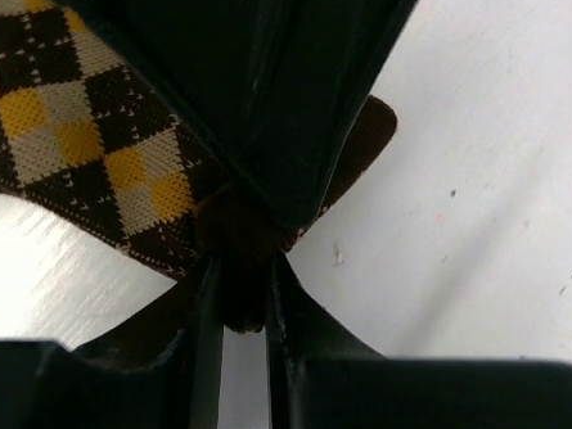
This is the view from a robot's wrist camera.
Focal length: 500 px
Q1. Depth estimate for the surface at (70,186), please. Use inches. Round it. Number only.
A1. 5

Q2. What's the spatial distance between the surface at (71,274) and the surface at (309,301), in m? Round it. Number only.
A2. 0.08

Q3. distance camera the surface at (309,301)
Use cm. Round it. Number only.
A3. 10

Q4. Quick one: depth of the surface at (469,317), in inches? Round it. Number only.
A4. 7

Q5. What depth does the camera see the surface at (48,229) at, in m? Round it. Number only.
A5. 0.15

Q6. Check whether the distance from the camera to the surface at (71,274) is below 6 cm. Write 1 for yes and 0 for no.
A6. 0

